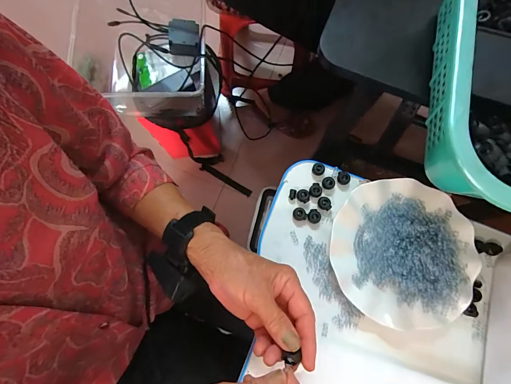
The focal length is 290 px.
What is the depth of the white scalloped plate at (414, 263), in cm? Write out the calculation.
Opposite edges: (329, 258), (480, 258)
Actual span ≈ 19.4 cm
Span in the image = 480 - 329 = 151 px
Depth = focal length * actual span / span in the image = 290 * 19.4 / 151 = 37.3 cm
